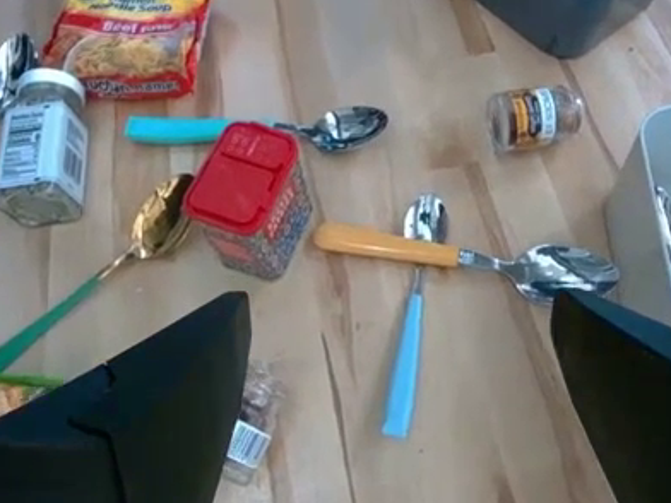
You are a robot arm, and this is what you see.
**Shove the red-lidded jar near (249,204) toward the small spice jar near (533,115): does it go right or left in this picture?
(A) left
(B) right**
(B) right

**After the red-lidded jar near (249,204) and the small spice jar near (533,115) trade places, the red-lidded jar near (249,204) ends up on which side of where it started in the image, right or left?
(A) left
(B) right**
(B) right

